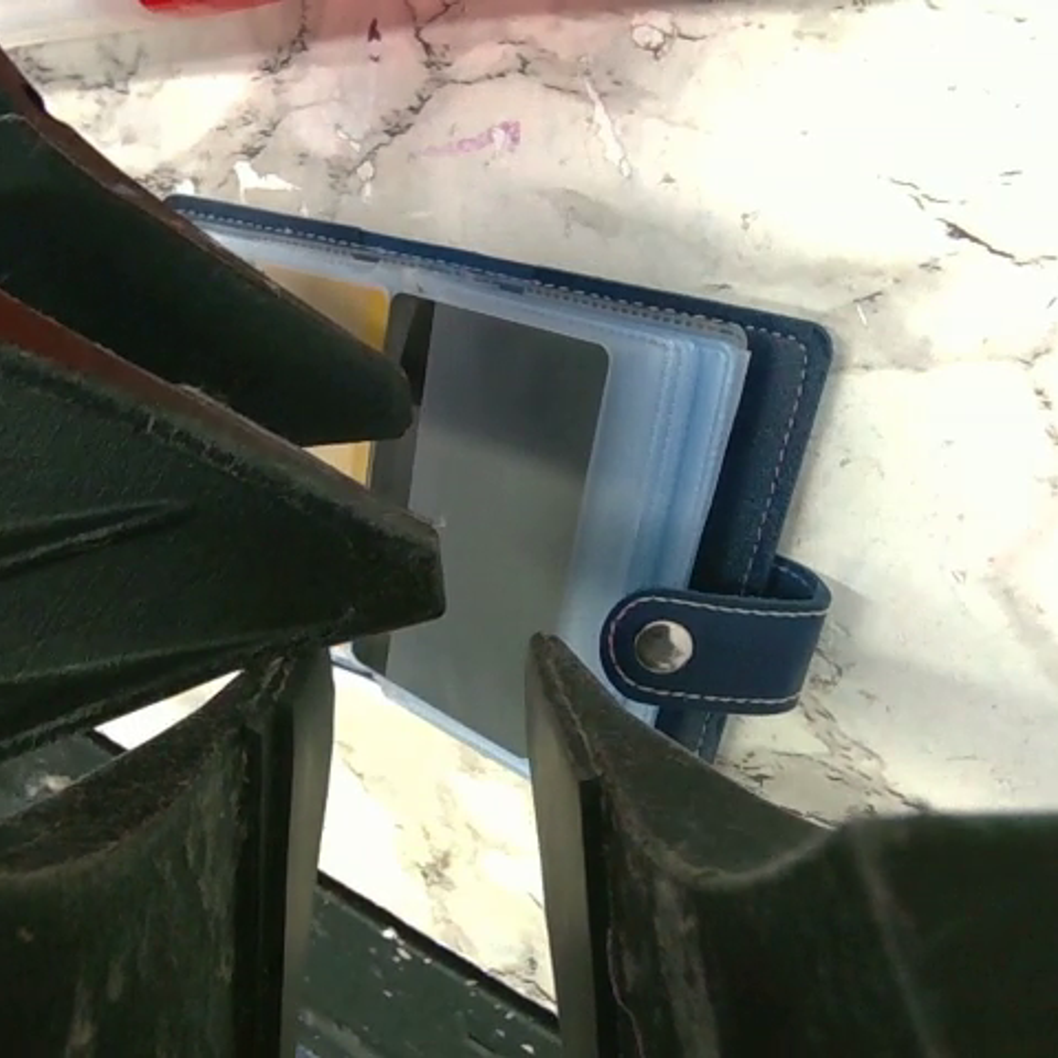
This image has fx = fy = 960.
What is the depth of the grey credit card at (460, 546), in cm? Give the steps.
Real size ≈ 8.5 cm
Edges: (430, 704), (505, 319)
Apparent size = √((505 − 430)² + (704 − 319)²) = 392 px
Depth = focal length × real size / apparent size = 960 × 8.5 / 392 = 20.8 cm
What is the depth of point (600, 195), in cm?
18.0
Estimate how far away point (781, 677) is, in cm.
16.4
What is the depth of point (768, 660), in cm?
16.3
